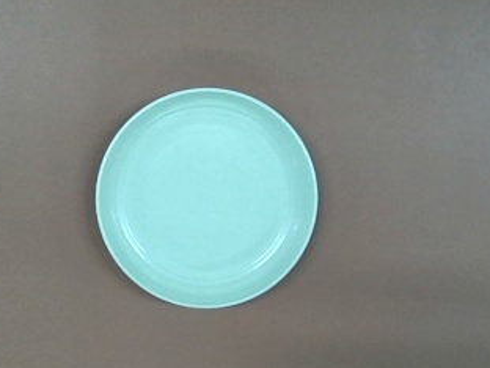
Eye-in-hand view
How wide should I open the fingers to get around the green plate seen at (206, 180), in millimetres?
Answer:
approximately 198 millimetres
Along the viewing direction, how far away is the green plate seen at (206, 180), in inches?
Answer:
approximately 22.0 inches
